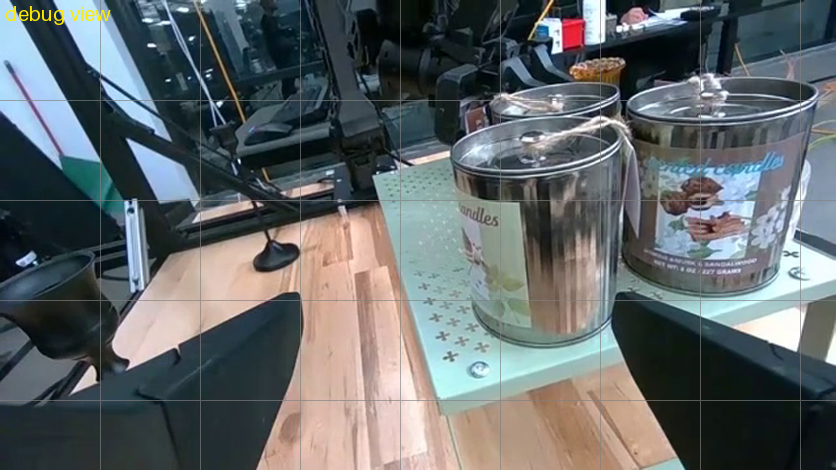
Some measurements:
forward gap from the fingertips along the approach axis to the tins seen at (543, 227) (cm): 6.6
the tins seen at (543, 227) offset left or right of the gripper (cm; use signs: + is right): 3.6
